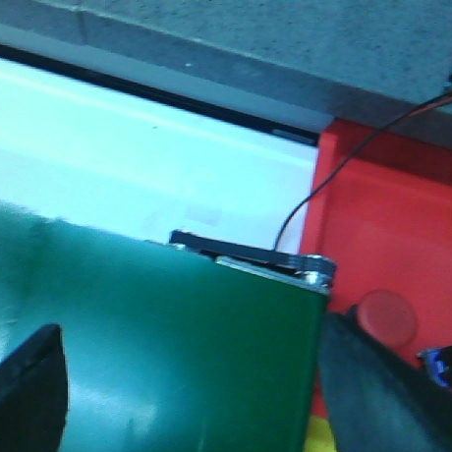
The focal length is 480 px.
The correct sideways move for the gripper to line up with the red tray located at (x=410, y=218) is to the right.
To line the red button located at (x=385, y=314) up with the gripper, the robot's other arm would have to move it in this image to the left.
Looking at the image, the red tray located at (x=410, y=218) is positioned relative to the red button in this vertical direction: up.
